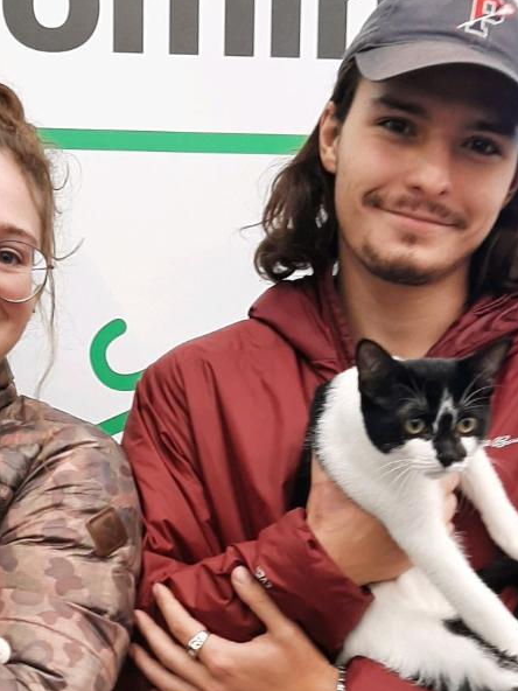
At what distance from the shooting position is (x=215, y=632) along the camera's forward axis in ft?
3.76

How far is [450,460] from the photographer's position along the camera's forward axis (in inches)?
44.4

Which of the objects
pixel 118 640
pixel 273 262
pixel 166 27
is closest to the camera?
pixel 118 640

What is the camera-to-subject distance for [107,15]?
175cm

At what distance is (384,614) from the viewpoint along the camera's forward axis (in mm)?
1176

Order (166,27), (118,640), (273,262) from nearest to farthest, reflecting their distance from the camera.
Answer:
(118,640) < (273,262) < (166,27)

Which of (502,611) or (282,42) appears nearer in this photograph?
(502,611)

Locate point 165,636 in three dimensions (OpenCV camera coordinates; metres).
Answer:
(-0.09, 0.29, 1.15)

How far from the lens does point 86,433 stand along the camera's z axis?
1200 millimetres

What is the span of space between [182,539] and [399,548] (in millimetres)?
227

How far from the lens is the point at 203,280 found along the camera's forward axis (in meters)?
1.79

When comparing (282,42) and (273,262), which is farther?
(282,42)

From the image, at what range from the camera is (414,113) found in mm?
1254

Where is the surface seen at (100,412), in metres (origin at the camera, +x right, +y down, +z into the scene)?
(-0.24, 0.10, 1.77)

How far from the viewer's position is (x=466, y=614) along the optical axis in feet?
3.75

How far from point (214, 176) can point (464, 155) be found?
0.60m

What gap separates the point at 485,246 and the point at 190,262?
0.58 m

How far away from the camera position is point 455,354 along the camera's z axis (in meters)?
1.26

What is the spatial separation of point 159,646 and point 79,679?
0.37ft

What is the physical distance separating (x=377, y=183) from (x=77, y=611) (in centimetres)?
52

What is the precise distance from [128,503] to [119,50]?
0.82 metres

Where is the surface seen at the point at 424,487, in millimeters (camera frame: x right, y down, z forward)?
(160, 138, 1156)

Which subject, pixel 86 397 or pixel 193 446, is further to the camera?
pixel 86 397
